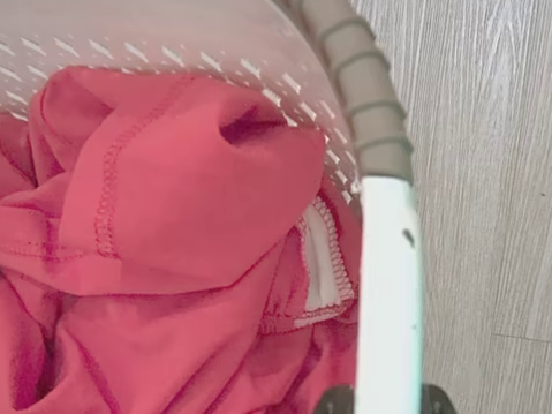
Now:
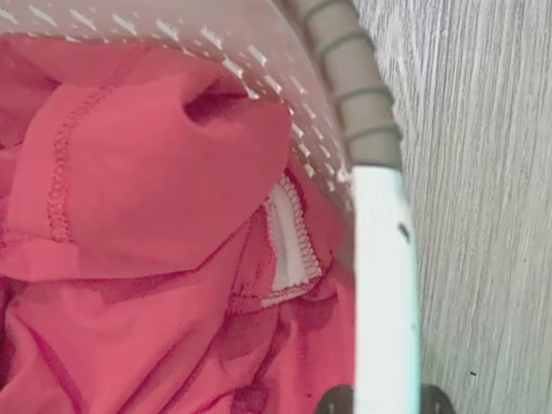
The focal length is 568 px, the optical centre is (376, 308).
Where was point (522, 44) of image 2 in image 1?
out of view
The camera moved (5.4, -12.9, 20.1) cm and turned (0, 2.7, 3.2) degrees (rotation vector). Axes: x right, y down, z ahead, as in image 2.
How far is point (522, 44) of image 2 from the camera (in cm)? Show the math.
In image 1: out of view, so can't triangulate
Depth: about 26.1 cm
